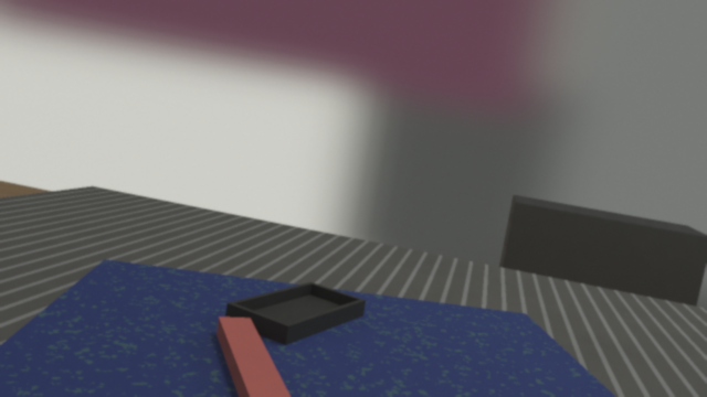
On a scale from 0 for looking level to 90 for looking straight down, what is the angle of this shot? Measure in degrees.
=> 8
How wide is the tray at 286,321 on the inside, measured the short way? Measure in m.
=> 0.050
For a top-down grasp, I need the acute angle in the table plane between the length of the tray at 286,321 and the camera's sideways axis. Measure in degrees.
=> 58
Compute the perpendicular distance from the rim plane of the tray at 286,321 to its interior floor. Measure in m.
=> 0.010
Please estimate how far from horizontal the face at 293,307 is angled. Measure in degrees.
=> 0
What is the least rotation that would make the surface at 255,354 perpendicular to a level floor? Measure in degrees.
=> 90
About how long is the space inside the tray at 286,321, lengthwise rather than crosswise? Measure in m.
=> 0.101
